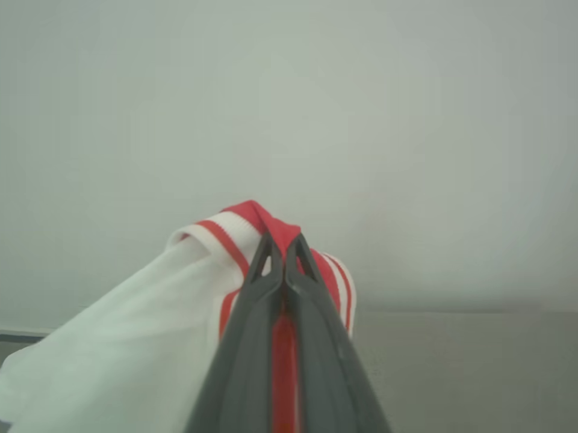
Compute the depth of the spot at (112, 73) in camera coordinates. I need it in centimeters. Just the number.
44.6
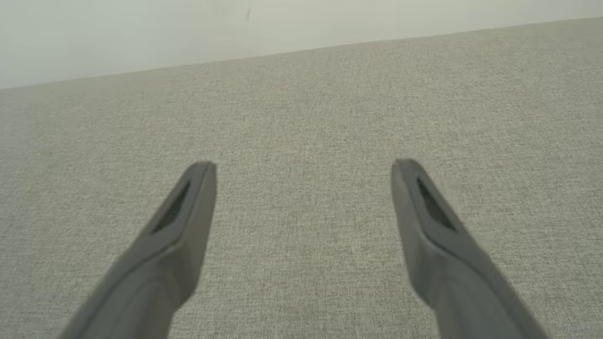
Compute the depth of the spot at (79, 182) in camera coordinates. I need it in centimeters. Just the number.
32.8
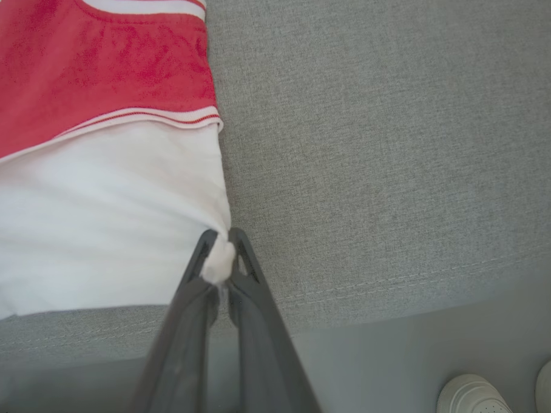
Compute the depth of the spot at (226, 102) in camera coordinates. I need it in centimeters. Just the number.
18.7
